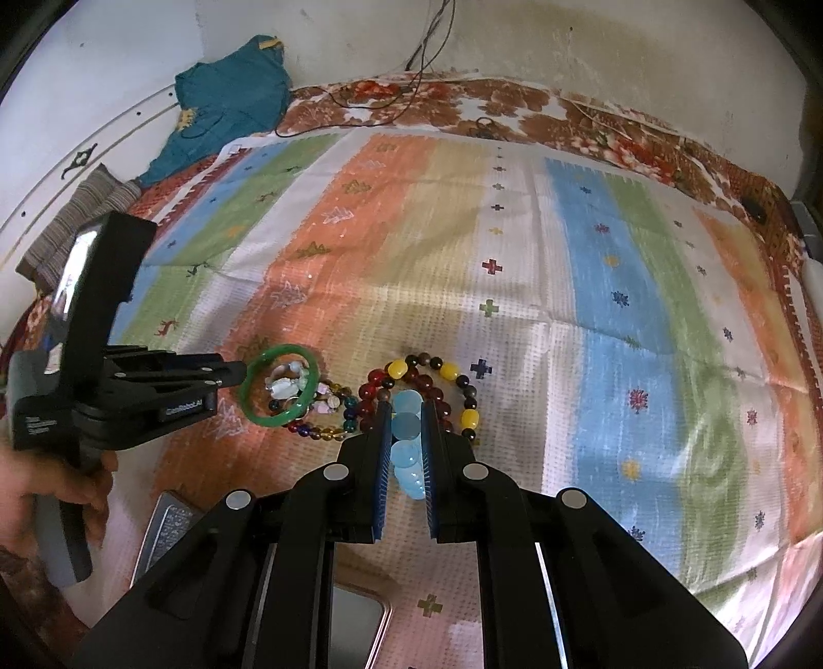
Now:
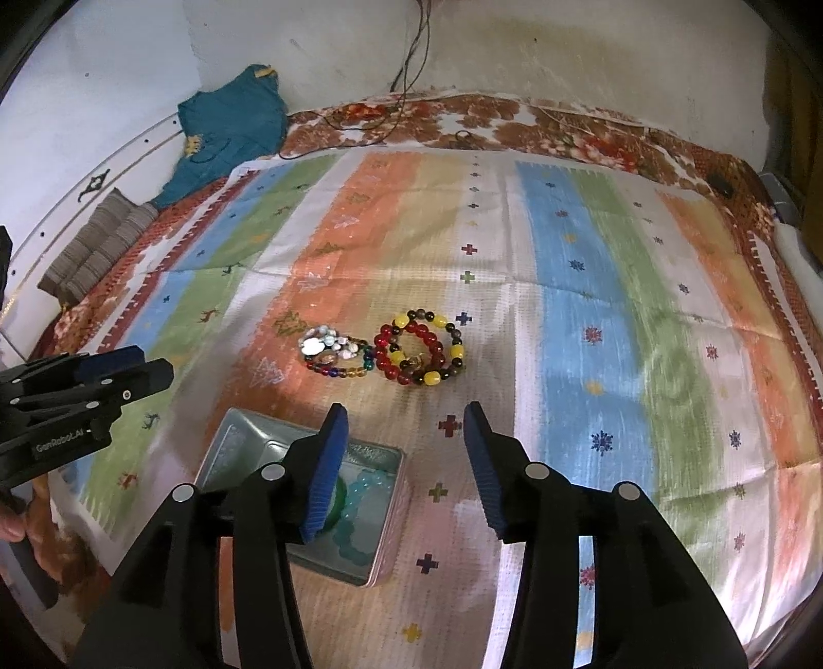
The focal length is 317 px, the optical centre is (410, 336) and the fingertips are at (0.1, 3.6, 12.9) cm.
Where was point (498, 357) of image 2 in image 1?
[523, 430]
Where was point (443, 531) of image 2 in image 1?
[433, 650]
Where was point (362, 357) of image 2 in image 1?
[342, 414]
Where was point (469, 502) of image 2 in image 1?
[467, 623]
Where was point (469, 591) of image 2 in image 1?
out of view
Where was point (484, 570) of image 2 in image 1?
out of view
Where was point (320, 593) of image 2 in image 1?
out of view
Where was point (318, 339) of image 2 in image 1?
[290, 381]
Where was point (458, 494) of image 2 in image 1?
[455, 614]
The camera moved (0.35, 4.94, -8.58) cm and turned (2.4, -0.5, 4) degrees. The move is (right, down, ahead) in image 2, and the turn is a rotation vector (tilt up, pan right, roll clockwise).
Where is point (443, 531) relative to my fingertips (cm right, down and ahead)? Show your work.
Match in image 1: (433, 650)
Lens distortion: too large to triangulate
Depth by eye ≈ 19.7 cm
Right of the camera ≈ 2.4 cm
Down from the camera ≈ 14.1 cm
From the fingertips = (right, down, depth) - fingertips = (2.4, 14.1, 19.7) - (0.1, 3.6, 12.9) = (2.3, 10.5, 6.8) cm
Between the fingers? no
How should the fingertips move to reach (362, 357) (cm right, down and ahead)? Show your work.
Match in image 1: (342, 414)
Lens distortion: small
Without the rotation = (342, 414) rotated by (-2.4, 0.5, -4) degrees = (350, 433)
Parallax in y = 433 - 357 = 76 px
Pixels from centre = 433 - 336 = 97 px
Depth = (focal length · move down - pixels from centre · move ahead) / parallax = (317 · 4.94 - 97 · (-8.58)) / 76 = (1565.98 - (-832.26)) / 76 = 2398.24 / 76 = 31.6 cm
Right of the camera = (x - centre x) · depth / focal length = (362 - 410) · 31.6 / 317 = -4.8 cm
Down from the camera = (y - centre y) · depth / focal length = (357 - 336) · 31.6 / 317 = 2.1 cm
From the fingertips = (right, down, depth) - fingertips = (-4.8, 2.1, 31.6) - (0.1, 3.6, 12.9) = (-4.9, -1.5, 18.7) cm
Between the fingers? no
